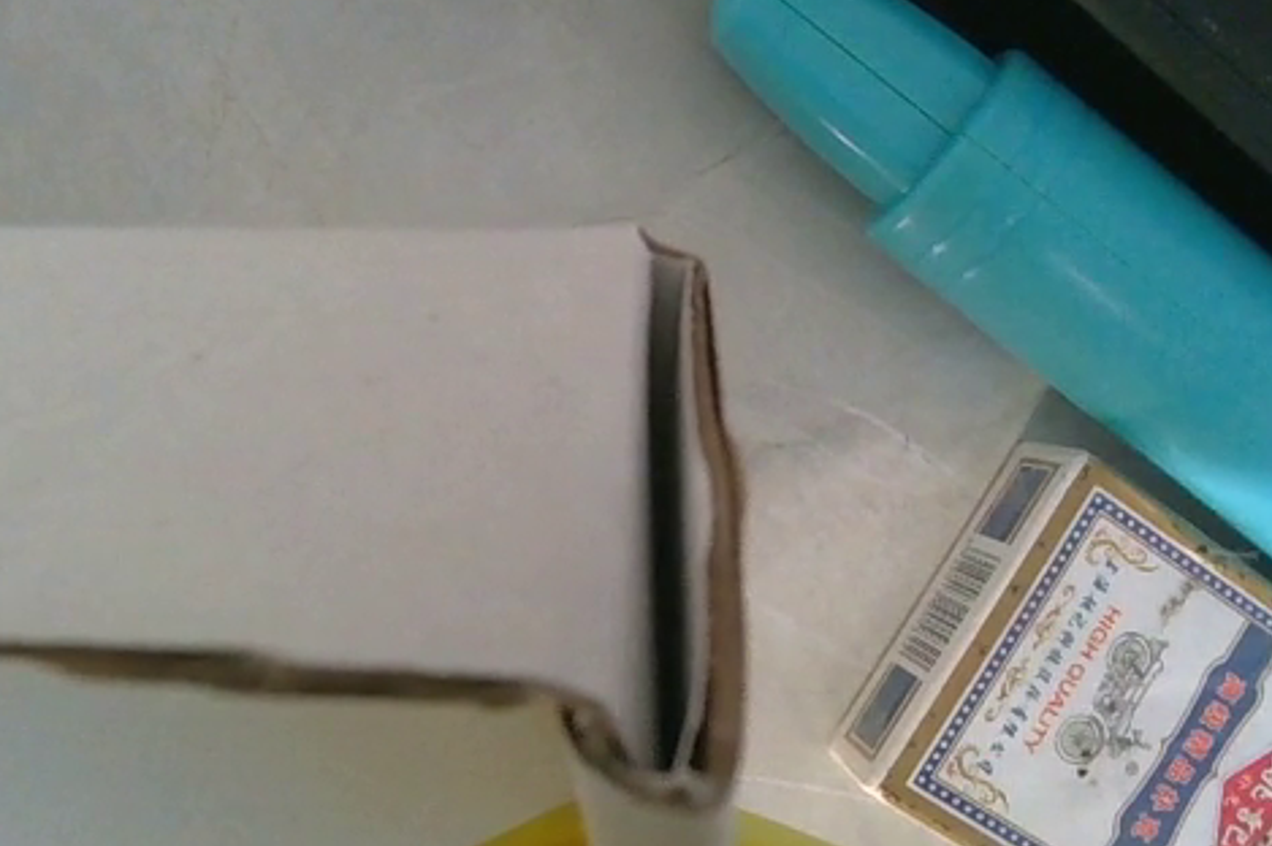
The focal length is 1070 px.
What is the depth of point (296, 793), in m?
0.14
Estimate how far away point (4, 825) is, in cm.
14.5
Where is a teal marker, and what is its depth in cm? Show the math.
Pixel: (1018, 204)
Edge pixels: (1088, 409), (1234, 231)
Span in the image = √((1234 - 1088)² + (409 - 231)²) = 230 px
Physical span ≈ 3.0 cm
Depth = focal length × physical span / span in the image = 1070 × 3.0 / 230 = 14.0 cm
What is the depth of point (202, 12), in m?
0.15
